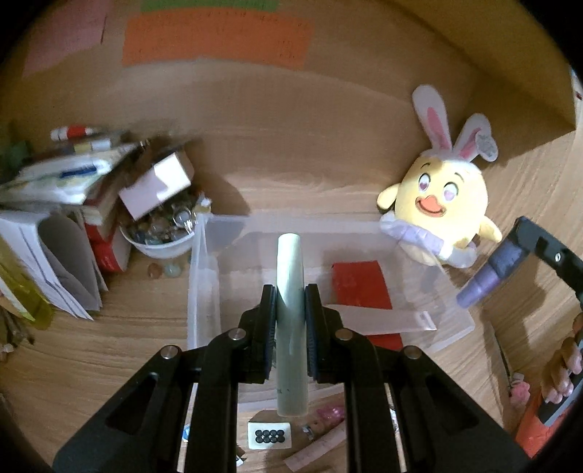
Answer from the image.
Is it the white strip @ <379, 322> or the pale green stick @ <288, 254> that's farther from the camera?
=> The white strip
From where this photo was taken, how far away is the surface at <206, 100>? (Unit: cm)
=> About 20.2 cm
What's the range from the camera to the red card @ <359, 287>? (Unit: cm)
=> About 22.6 cm
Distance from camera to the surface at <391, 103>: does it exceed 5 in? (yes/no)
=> Yes
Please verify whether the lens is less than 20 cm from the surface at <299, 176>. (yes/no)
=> No
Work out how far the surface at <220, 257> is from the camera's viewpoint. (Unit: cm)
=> About 23.5 cm
